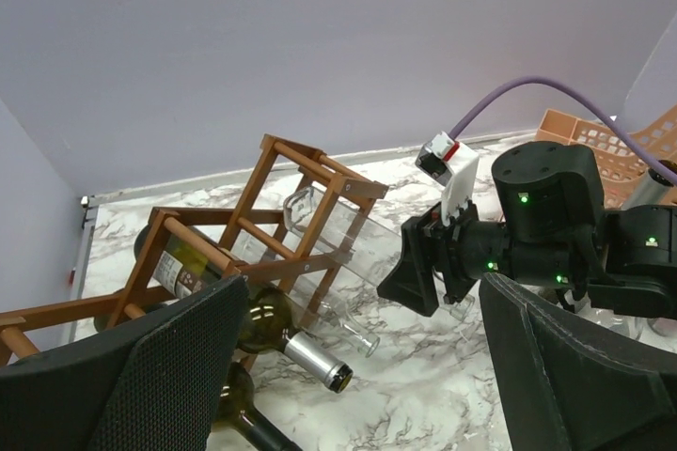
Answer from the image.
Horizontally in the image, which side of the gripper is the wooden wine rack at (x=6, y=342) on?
left
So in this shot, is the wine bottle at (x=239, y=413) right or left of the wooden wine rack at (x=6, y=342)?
right
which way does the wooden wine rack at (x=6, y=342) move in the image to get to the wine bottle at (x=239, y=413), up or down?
down
